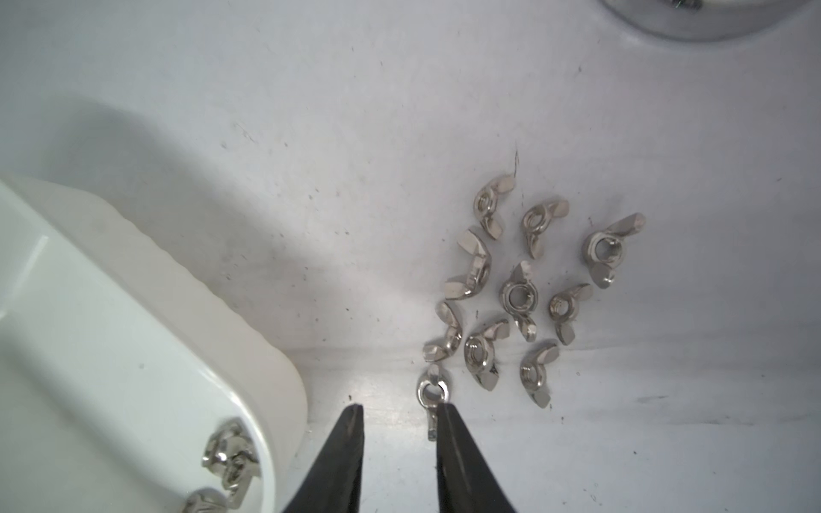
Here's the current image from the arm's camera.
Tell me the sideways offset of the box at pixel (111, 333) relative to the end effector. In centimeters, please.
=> 18.7 cm left.
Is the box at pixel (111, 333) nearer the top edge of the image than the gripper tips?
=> Yes.
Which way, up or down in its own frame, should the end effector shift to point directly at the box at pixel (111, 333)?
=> Go down.
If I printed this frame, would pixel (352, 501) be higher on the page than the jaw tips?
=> No.
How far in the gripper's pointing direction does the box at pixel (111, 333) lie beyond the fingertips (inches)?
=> Around 3.1 in to go.
